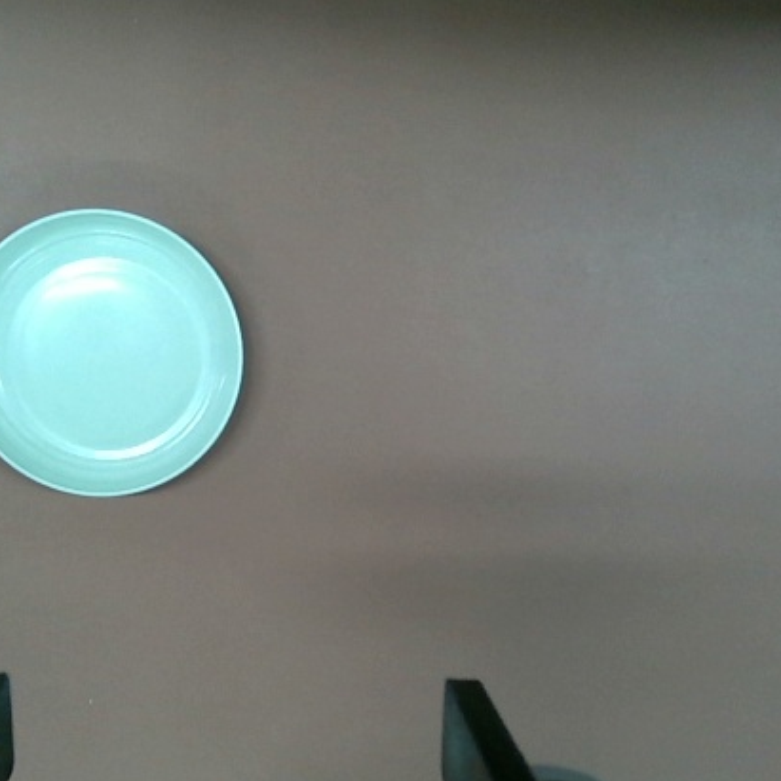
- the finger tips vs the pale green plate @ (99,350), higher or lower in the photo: lower
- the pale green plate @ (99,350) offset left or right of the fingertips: left: 0.117 metres
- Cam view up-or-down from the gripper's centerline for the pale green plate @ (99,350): up
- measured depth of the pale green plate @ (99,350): 0.529 metres
